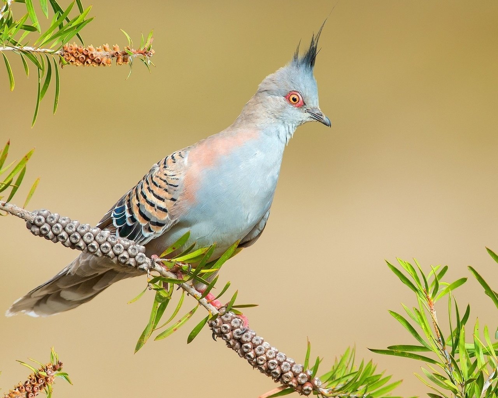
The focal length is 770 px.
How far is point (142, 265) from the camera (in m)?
0.519
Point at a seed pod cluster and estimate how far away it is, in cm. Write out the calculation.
Position in the image: (87, 239)
Endpoints: (27, 222), (146, 259)
Span in the image = √((146 − 27)² + (259 − 222)²) = 125 px
Actual span ≈ 8.1 cm
Depth = focal length × actual span ÷ span in the image = 770 × 8.1 ÷ 125 = 49.9 cm
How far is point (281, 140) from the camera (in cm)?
73.1
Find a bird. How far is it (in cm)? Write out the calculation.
Position in the image: (200, 189)
Endpoints: (6, 313), (317, 92)
Span in the image = √((317 − 6)² + (313 − 92)²) = 382 px
Actual span ≈ 34.9 cm
Depth = focal length × actual span ÷ span in the image = 770 × 34.9 ÷ 382 = 70.3 cm
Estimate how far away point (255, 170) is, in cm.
69.0
